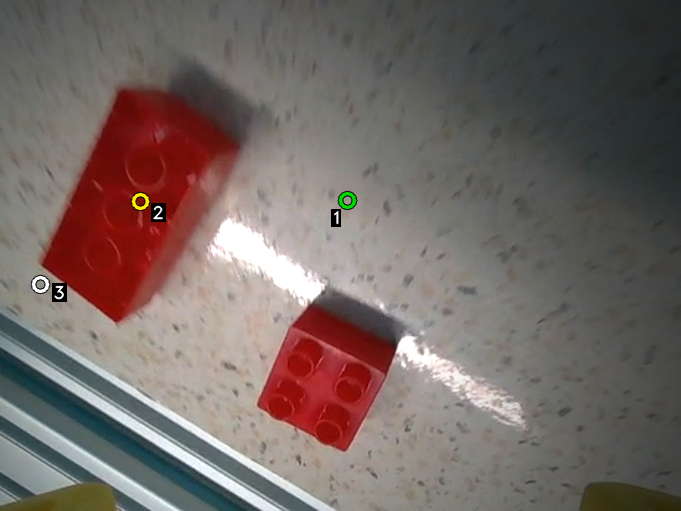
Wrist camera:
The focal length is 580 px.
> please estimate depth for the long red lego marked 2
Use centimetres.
16.5 centimetres or so.
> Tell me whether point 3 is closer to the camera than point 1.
no
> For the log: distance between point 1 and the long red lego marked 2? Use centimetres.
Looks like 6.0 centimetres.
